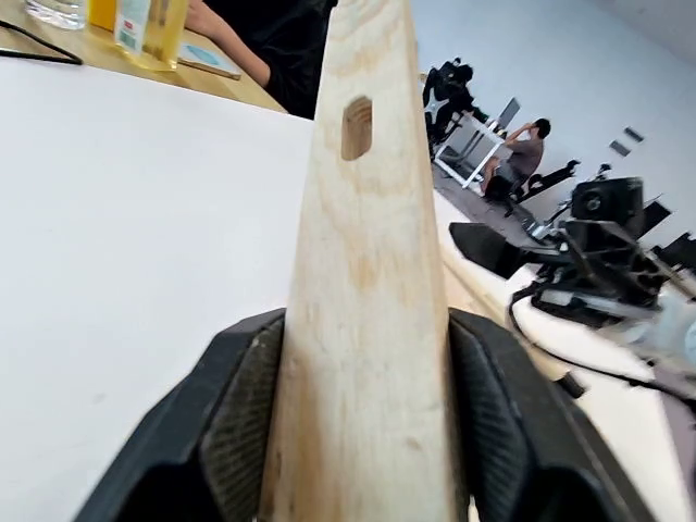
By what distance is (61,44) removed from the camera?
0.36 metres

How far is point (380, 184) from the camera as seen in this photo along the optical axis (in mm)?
92

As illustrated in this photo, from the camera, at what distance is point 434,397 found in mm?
67

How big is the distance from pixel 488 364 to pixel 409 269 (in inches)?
1.11

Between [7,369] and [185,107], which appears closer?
[7,369]

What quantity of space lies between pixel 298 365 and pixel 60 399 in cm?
13.7

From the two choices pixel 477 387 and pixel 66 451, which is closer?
pixel 477 387

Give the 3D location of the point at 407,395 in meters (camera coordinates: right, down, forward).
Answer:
(0.010, 0.022, 0.068)

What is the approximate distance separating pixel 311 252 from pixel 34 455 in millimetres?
143

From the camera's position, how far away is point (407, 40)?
0.394 ft

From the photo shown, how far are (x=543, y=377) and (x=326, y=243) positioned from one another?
59 mm

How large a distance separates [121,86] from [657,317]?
0.52 meters

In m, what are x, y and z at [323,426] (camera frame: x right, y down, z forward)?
(-0.008, 0.030, 0.071)

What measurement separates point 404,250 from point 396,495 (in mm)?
53

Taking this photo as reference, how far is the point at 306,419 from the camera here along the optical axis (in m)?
0.07

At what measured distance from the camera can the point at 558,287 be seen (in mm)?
223

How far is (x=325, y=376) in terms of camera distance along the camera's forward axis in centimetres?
7.5

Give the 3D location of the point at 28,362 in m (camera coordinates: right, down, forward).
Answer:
(-0.149, 0.034, 0.147)

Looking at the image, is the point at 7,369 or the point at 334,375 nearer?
the point at 334,375

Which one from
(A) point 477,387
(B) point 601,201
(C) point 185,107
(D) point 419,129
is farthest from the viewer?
(C) point 185,107

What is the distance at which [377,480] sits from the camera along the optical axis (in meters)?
0.06

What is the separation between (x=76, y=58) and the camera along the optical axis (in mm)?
321

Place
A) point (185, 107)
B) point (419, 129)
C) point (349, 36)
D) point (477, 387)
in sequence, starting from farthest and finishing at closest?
point (185, 107), point (349, 36), point (419, 129), point (477, 387)
